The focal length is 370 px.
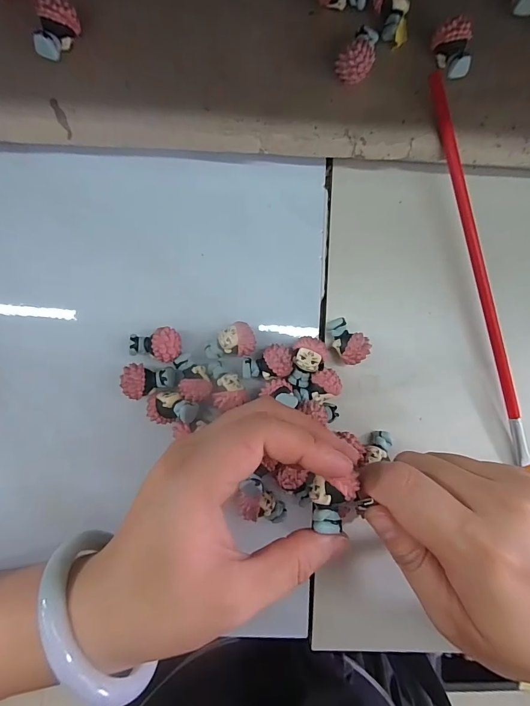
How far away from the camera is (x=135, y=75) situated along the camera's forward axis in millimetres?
207

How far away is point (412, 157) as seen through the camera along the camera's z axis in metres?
0.216

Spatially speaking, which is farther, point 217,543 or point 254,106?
point 254,106

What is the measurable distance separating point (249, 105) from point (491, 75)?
14.4 cm

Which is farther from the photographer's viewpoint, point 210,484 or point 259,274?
point 259,274

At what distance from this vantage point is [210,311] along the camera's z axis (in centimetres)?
22.6

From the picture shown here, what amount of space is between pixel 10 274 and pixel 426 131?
0.259m

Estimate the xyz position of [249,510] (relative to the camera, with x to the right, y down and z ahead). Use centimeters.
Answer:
(-0.9, 8.7, 20.2)

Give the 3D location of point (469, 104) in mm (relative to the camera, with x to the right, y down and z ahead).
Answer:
(120, -145, 213)

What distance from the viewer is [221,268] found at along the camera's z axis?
226 mm

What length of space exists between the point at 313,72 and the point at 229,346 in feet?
0.542

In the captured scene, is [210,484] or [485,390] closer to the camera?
[210,484]

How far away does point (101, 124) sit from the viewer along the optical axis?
20.7 cm

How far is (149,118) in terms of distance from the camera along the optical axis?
208mm

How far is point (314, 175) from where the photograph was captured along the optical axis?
227 mm

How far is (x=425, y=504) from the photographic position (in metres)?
0.133

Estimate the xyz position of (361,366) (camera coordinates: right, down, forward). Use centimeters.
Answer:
(6.0, 0.8, 22.5)

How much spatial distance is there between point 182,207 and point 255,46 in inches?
3.92

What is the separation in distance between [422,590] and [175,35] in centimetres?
30.3

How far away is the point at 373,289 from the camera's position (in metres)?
0.227

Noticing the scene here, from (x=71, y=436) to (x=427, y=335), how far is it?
229mm
